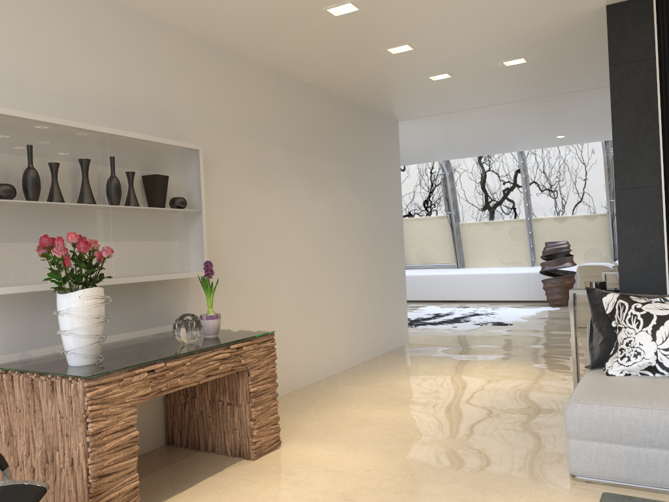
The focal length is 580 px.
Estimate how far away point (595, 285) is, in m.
4.349
